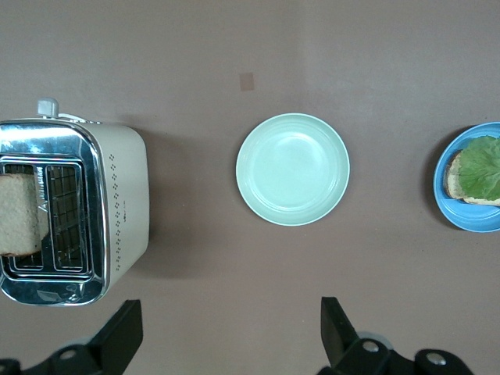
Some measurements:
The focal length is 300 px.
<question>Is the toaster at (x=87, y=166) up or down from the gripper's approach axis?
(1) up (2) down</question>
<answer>1</answer>
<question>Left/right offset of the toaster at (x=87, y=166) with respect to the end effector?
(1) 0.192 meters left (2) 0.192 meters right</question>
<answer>1</answer>
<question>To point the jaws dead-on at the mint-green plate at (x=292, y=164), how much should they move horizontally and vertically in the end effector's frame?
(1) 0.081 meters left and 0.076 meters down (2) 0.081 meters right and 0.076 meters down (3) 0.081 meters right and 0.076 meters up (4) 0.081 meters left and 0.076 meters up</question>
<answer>3</answer>
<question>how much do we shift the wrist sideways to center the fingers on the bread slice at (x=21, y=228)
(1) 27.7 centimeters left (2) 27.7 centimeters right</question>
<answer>1</answer>
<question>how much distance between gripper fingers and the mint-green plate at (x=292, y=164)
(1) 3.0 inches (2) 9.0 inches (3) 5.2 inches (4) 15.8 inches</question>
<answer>4</answer>
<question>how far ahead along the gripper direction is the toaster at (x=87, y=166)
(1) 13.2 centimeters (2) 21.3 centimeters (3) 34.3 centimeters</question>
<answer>2</answer>
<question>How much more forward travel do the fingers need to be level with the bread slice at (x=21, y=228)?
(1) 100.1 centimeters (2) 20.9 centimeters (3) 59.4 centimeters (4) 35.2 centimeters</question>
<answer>2</answer>
